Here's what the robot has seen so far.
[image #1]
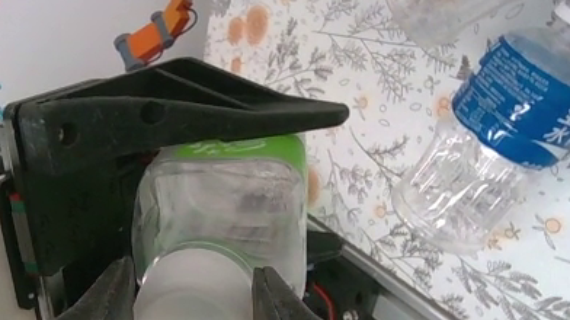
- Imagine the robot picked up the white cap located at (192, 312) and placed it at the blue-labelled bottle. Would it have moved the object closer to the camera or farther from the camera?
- farther
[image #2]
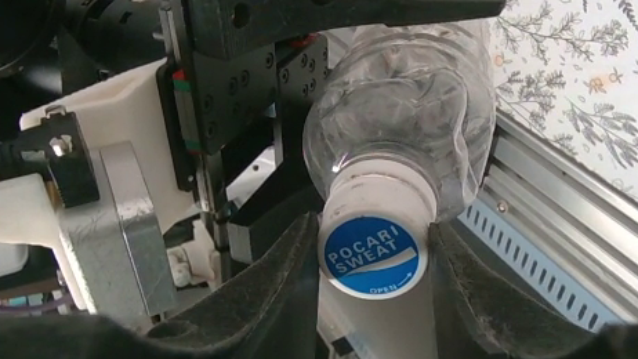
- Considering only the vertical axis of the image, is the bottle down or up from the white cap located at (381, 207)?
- up
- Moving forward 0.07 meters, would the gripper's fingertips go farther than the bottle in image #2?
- yes
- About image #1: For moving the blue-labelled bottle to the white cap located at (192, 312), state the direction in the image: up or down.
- down
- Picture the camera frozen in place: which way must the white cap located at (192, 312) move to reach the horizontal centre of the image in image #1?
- right
